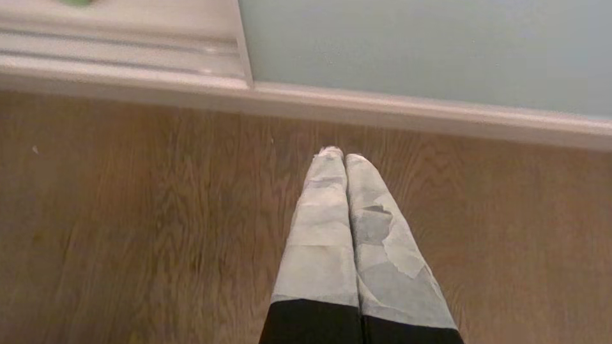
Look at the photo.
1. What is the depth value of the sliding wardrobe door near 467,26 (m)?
Approx. 0.485 metres
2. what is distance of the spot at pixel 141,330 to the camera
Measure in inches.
Approx. 23.4 inches
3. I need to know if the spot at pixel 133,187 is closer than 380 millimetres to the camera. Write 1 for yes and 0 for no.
0
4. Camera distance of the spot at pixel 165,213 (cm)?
Approx. 65.3 centimetres
